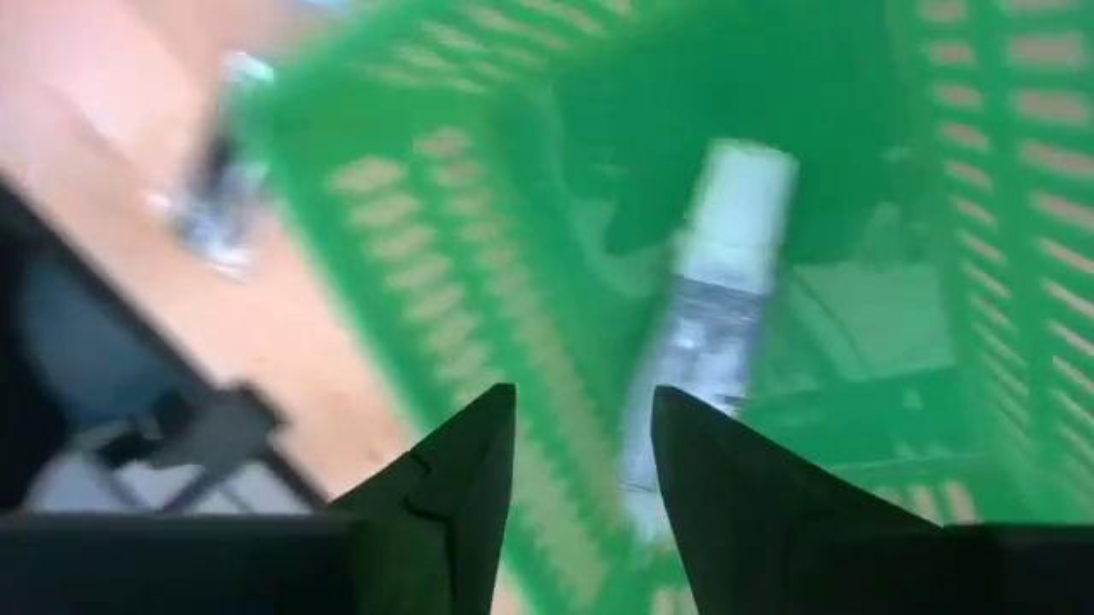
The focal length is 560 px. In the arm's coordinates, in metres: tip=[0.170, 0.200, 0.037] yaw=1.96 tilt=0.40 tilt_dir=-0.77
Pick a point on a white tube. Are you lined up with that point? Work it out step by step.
White tube: at (718, 292)
Spot straight below the gripper: (641, 309)
Offset right in the picture ≈ 0.018 m
Offset up in the picture ≈ 0.015 m
Picture right, in the arm's axes = (cos(yaw), sin(yaw)) = (cos(1.96), sin(1.96)) = (-0.379, 0.925)
Picture up, in the arm's axes = (-sin(yaw), cos(yaw)) = (-0.925, -0.379)
Move = offset right × picture right + offset up × picture up = 0.018 × (-0.379, 0.925) + 0.015 × (-0.925, -0.379) = (-0.021, 0.011) m
Target = tip + move = (0.170, 0.200) + (-0.021, 0.011) = (0.149, 0.211) m
Length of the move = √((-0.021)² + 0.011²) = 0.024 m
Lined up (within 0.02 m)? 0.024 ≥ 0.02, so no
